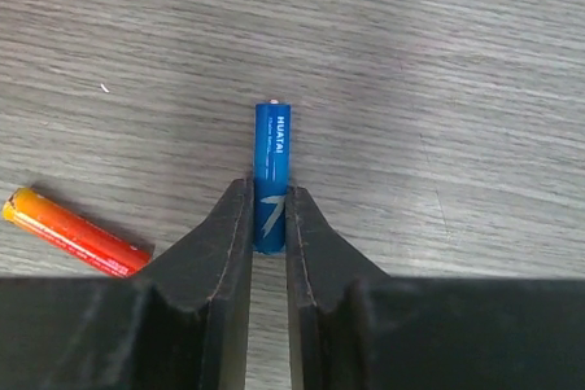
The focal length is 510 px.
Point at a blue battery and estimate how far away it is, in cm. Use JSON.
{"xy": [271, 141], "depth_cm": 14.2}
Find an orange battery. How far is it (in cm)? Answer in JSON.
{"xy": [30, 210], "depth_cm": 14.0}
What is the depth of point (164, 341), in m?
0.046
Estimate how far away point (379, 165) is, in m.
0.150
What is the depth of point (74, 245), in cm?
14.0
